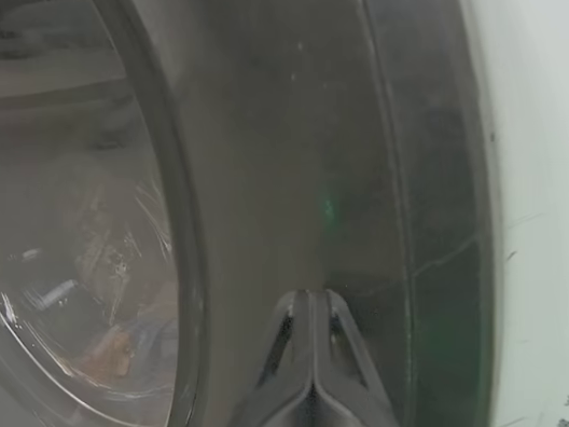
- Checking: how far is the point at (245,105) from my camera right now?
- 10.2 centimeters
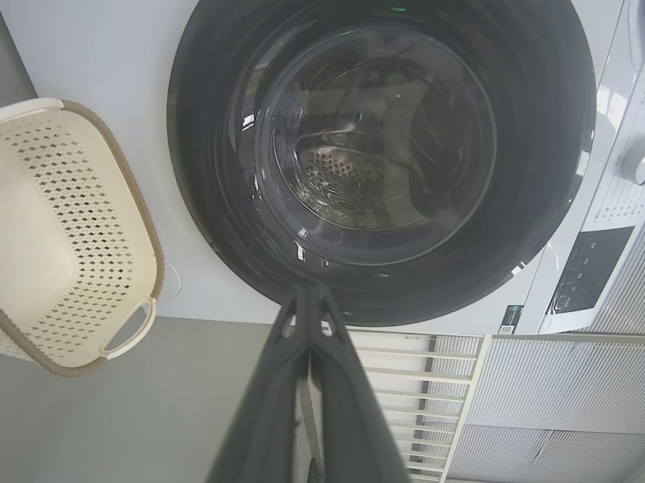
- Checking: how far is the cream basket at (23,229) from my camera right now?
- 41.4 centimeters
